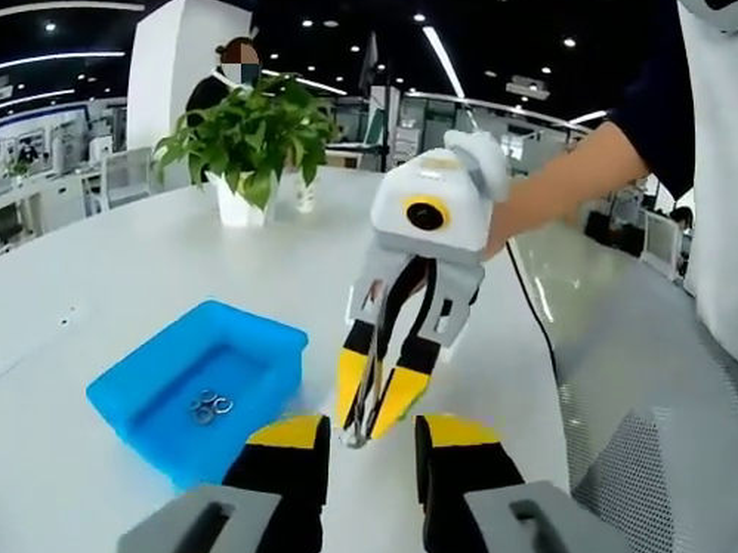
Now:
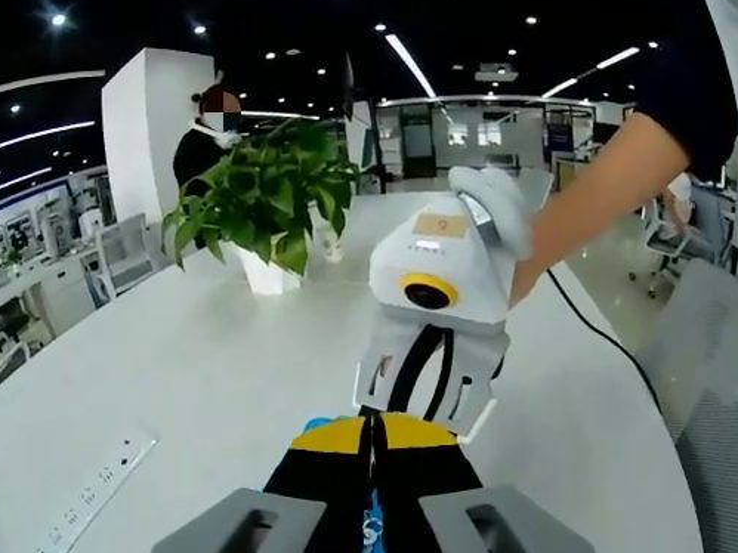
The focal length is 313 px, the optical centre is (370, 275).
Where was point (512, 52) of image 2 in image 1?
[546, 70]
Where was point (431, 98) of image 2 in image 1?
[459, 98]
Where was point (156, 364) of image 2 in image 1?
[118, 261]
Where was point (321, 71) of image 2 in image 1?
[355, 48]
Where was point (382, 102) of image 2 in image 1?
[410, 92]
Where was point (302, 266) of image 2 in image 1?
[263, 202]
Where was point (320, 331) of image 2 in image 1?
[261, 259]
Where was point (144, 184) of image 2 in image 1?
[158, 121]
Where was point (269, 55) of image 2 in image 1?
[306, 22]
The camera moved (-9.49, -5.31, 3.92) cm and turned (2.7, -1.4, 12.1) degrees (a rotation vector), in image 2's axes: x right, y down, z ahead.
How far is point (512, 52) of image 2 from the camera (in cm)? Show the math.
Match in image 1: (546, 70)
Lens distortion: too large to triangulate
Depth ≈ 355.6 cm
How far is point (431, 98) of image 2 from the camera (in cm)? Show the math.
Match in image 1: (459, 98)
Lens distortion: too large to triangulate
Depth ≈ 497.5 cm
